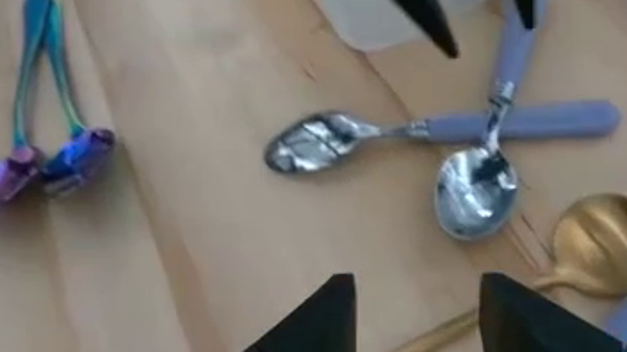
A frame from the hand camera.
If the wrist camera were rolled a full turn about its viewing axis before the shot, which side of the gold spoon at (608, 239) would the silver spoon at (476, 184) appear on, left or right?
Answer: Left
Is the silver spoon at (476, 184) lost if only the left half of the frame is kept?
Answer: Yes
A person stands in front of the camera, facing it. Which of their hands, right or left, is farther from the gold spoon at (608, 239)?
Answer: Right
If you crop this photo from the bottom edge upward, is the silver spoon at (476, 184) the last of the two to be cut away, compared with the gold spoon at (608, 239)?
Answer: Yes
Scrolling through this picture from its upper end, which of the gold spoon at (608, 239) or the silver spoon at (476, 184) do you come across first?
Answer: The silver spoon
